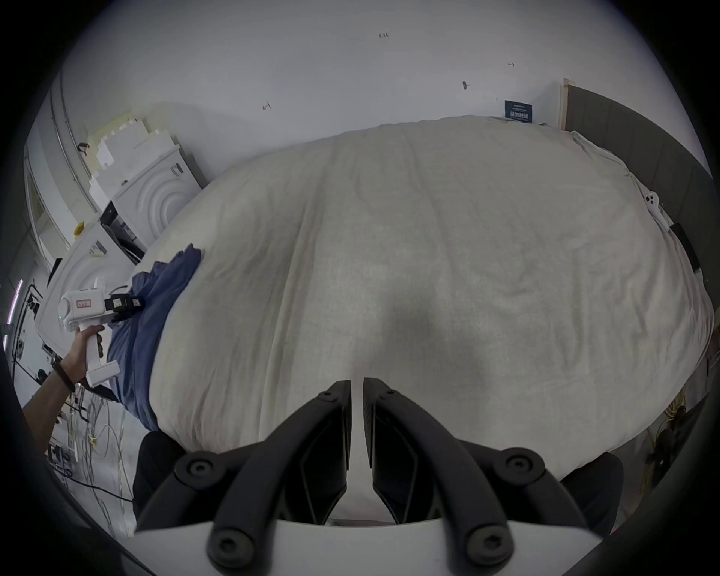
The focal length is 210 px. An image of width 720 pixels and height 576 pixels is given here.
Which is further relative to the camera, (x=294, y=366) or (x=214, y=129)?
(x=214, y=129)

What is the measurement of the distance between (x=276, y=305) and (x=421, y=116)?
107.8 cm

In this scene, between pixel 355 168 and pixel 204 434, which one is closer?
pixel 204 434

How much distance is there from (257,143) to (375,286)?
4.009ft

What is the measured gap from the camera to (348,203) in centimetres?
36.4

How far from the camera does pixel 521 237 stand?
24.0 cm

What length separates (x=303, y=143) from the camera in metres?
0.86

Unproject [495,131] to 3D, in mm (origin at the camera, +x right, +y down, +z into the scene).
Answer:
(486, -566, 526)

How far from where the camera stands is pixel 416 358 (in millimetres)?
191

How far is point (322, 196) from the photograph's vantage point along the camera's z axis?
403 mm

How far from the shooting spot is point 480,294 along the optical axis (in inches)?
8.33

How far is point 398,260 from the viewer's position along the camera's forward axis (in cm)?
26.2

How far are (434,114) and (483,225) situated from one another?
3.015 ft

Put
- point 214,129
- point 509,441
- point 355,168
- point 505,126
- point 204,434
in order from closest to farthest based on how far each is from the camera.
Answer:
1. point 509,441
2. point 204,434
3. point 355,168
4. point 505,126
5. point 214,129

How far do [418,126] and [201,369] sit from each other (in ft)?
3.14

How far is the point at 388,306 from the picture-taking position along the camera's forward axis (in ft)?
0.75

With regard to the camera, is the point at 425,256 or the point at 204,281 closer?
the point at 425,256

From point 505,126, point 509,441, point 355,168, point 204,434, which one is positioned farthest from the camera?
point 505,126

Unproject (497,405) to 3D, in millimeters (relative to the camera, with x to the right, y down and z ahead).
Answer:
(122, 104, 146)

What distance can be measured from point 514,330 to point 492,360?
42 mm

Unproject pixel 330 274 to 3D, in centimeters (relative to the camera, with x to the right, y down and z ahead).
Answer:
(-3.9, -1.8, 27.4)

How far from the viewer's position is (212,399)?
202 mm

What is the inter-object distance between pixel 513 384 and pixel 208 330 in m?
0.39
